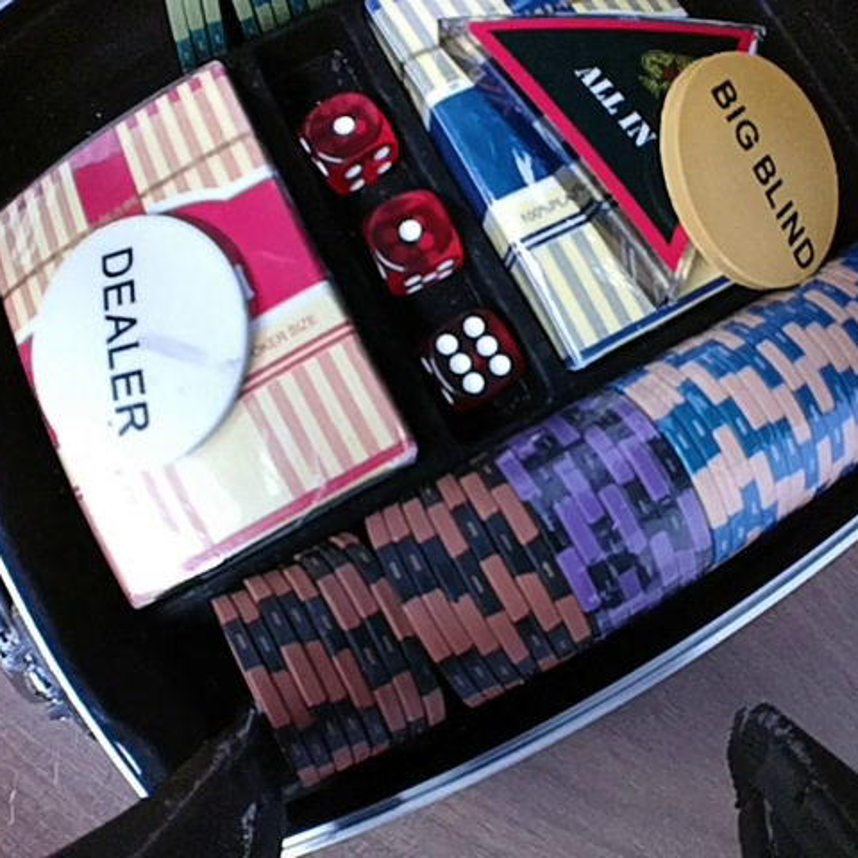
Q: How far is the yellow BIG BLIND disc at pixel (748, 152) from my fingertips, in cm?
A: 11.4
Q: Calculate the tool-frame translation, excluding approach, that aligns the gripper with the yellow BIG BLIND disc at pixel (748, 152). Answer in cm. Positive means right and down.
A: (4.4, -9.4)
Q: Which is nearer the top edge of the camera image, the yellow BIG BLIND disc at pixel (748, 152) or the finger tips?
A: the yellow BIG BLIND disc at pixel (748, 152)
